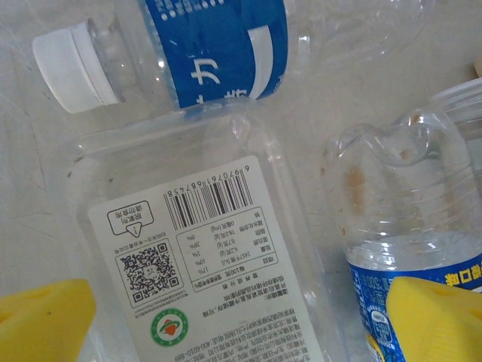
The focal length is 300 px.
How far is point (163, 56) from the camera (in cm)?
9.8
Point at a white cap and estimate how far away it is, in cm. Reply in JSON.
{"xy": [65, 54], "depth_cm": 10.2}
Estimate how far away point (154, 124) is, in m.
0.152
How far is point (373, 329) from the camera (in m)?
0.132
